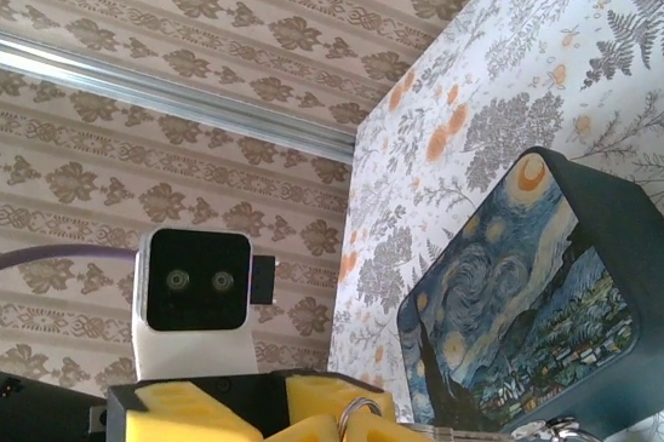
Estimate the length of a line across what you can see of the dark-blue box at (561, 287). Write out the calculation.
Actual span ≈ 13.0 cm
Edge pixels: (555, 416), (568, 160)
Span in pixels = √((568 − 555)² + (416 − 160)²) = 256 px
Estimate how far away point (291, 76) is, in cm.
73.4
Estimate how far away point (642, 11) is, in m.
0.30
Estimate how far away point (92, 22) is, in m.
0.67
